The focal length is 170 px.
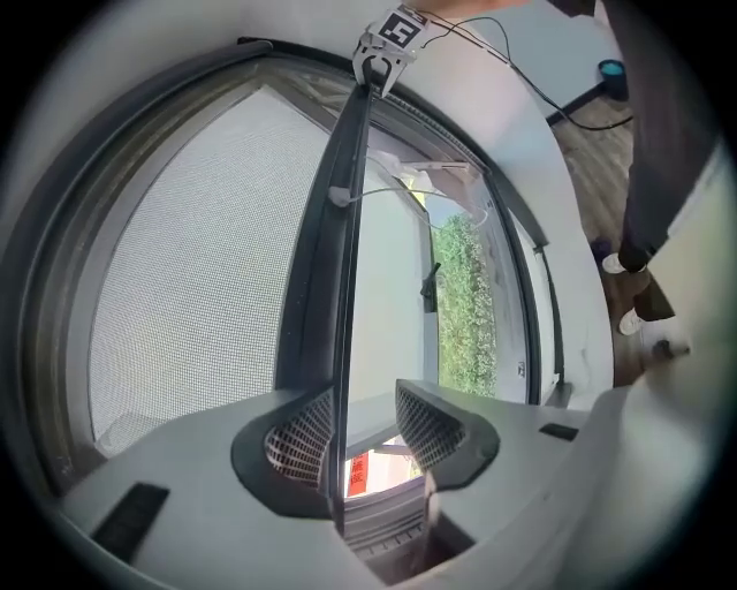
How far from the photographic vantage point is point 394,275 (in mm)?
503

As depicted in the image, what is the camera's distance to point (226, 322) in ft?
0.643

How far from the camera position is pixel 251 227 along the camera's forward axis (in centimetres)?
23.9

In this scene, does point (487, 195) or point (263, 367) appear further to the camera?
point (487, 195)

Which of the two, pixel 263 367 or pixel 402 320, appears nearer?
pixel 263 367

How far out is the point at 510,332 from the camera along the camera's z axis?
38.0 centimetres

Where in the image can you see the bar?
(318, 288)

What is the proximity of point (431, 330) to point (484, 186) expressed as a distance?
0.547m

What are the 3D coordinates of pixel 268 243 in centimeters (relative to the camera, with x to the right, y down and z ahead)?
(-16.5, -8.3, 25.8)

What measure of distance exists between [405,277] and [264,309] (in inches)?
16.69

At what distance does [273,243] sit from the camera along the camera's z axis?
26.4cm

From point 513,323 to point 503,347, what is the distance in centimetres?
7.1

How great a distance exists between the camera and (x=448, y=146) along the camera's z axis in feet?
1.386

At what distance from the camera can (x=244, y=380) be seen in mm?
197

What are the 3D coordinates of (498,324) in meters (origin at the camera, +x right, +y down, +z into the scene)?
(0.368, 0.087, 0.427)

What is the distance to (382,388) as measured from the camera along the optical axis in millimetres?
389

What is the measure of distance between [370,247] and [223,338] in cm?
37.0

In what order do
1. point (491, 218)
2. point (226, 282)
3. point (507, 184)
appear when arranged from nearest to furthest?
point (226, 282), point (491, 218), point (507, 184)
